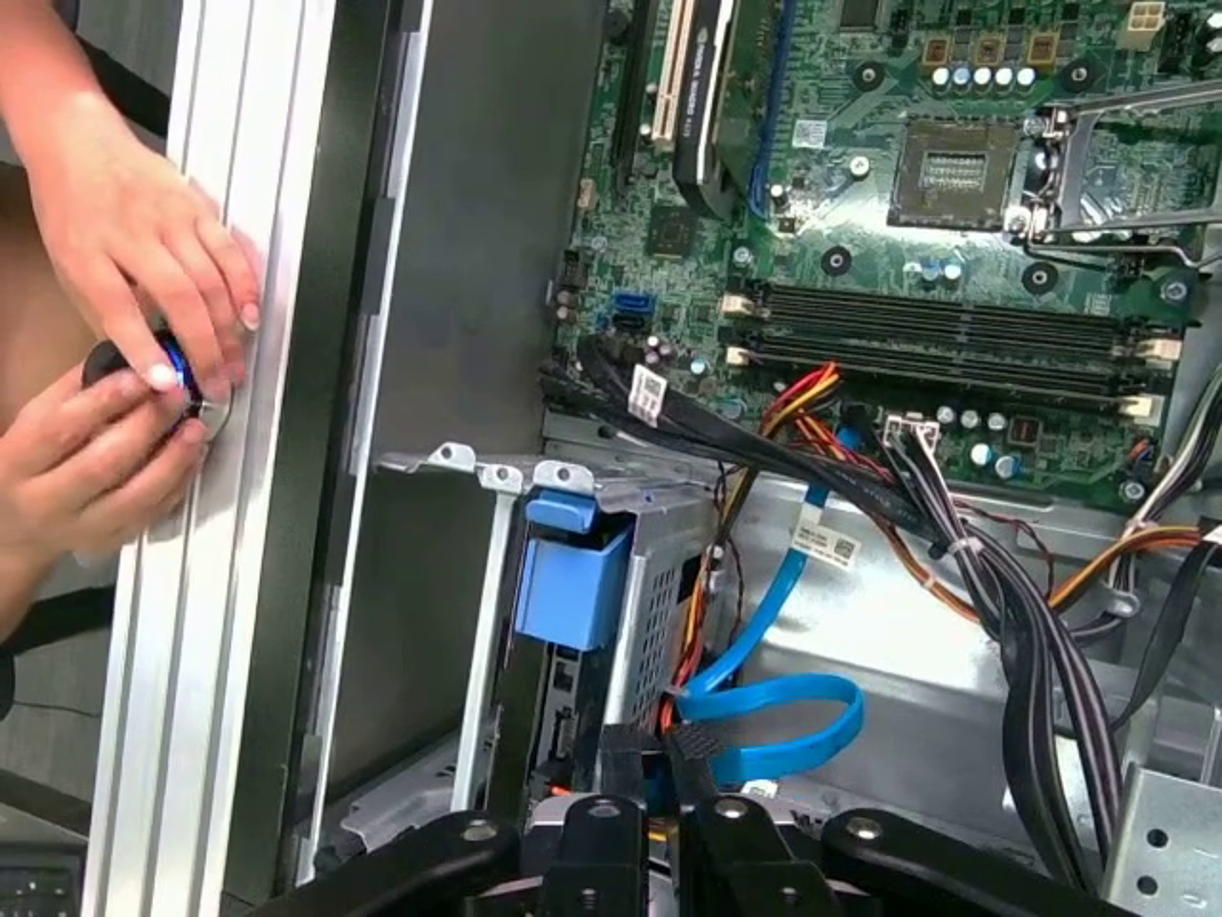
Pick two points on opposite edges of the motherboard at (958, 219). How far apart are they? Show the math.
Physical size ~ 24.6 cm
Edges: (587, 148), (1208, 268)
Apparent size = sqrt((1208 - 587)**2 + (268 - 148)**2) = 632 px
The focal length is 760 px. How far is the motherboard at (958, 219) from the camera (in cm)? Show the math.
Distance = focal length * physical size / apparent size = 760 * 24.6 / 632 = 29.6 cm
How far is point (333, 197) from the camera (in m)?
0.204
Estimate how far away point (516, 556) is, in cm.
21.1
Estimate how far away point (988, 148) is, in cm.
28.6
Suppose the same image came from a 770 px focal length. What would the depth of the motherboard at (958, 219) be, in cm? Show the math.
Distance = focal length * physical size / apparent size = 770 * 24.6 / 632 = 30.0 cm
